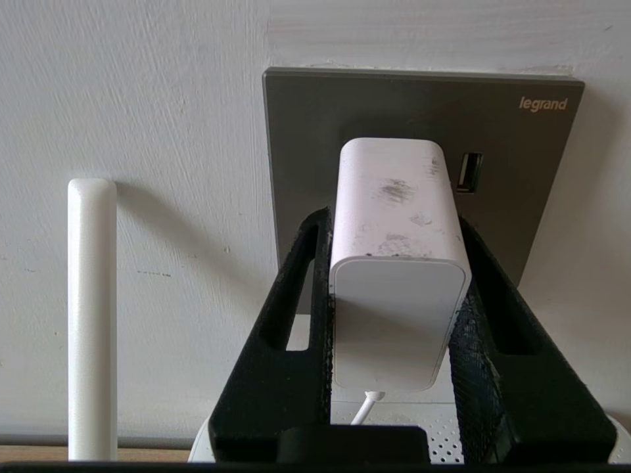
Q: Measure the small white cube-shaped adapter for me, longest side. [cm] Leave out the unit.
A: 7.2
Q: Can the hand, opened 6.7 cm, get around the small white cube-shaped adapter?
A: Yep
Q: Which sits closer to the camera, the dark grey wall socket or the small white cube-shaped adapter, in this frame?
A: small white cube-shaped adapter
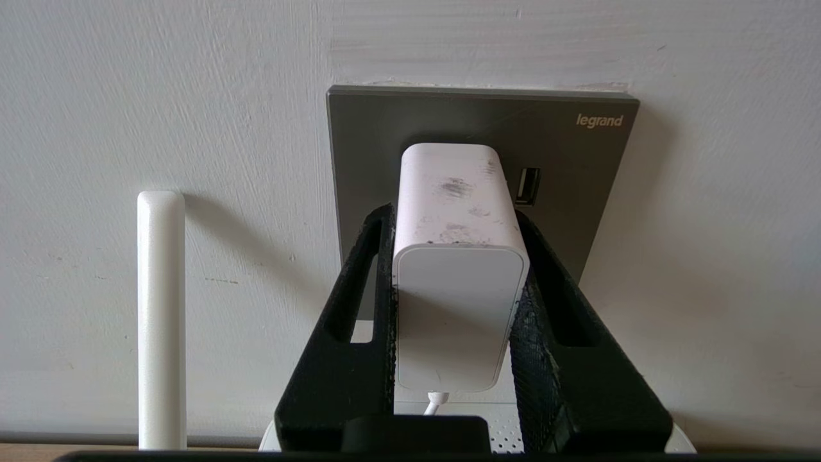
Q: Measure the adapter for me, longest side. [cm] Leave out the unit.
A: 7.2
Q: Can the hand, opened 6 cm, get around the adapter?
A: Yep
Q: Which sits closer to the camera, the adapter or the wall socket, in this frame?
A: adapter
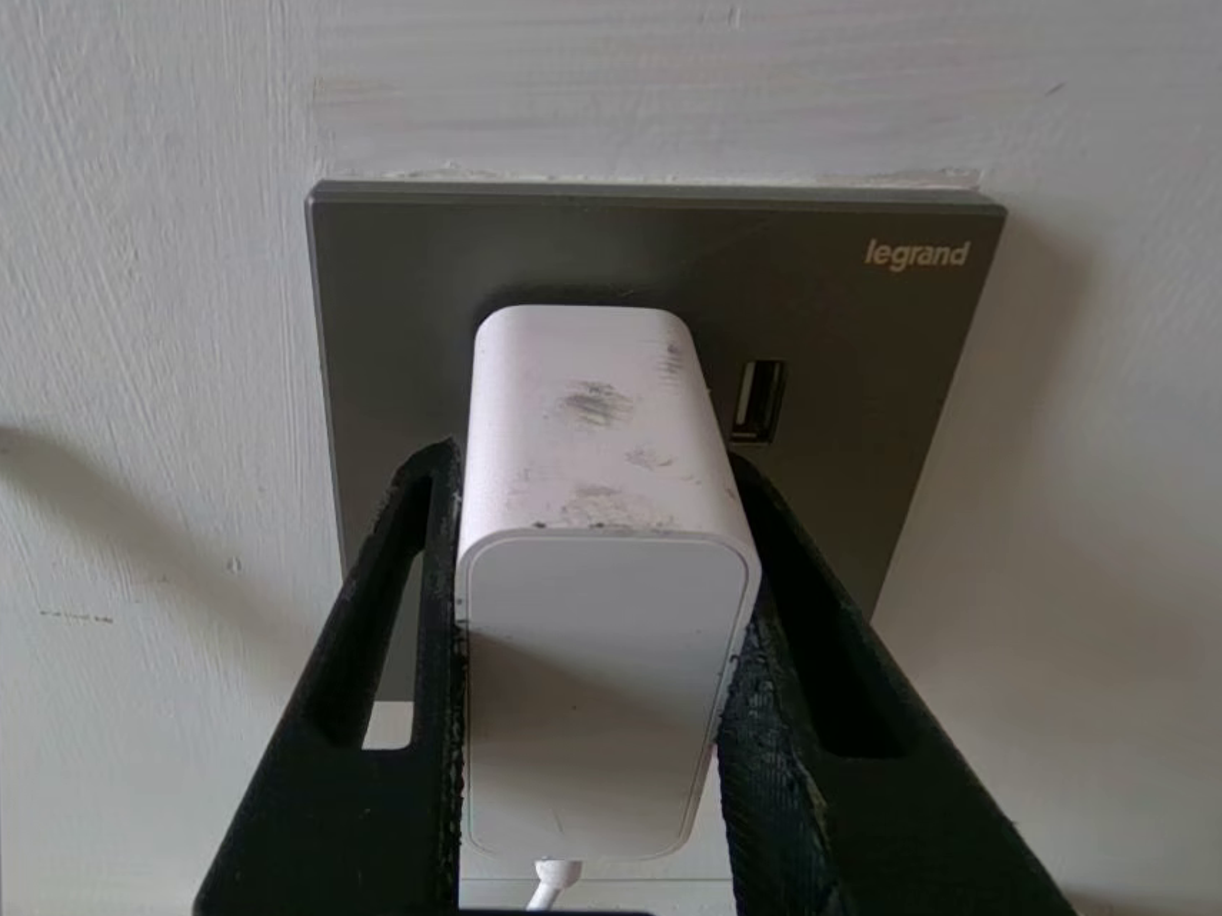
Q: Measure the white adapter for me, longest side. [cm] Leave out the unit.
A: 7.1
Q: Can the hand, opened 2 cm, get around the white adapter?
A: Nope
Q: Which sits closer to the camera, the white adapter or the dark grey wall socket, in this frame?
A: white adapter
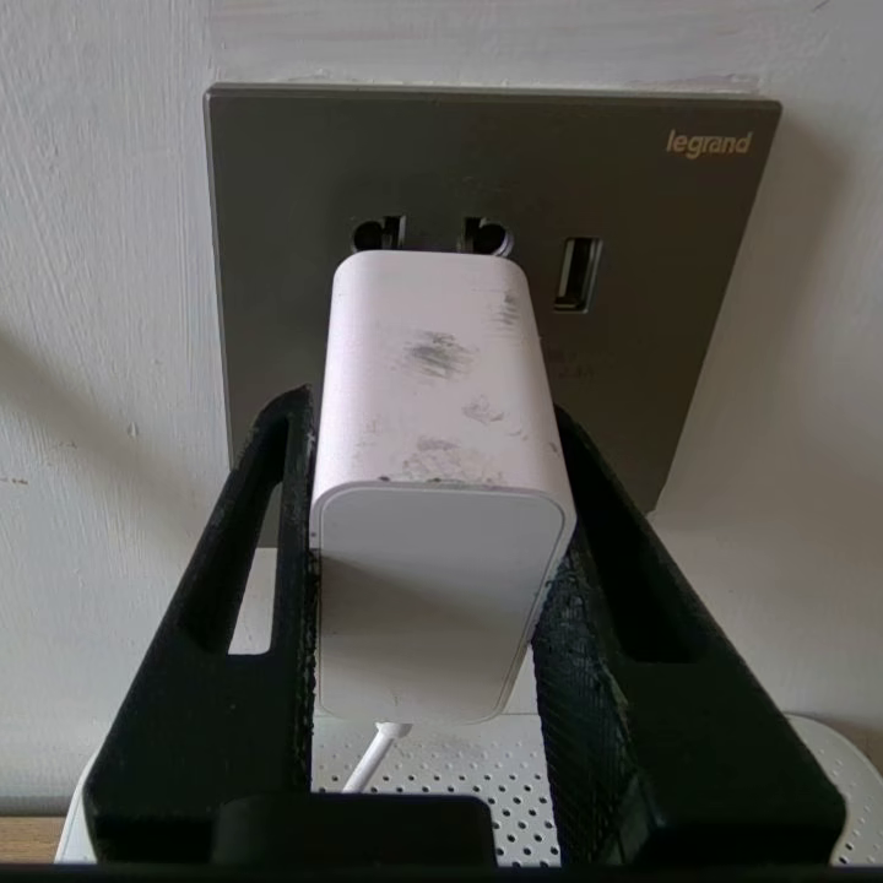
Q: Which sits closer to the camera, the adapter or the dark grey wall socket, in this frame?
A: adapter
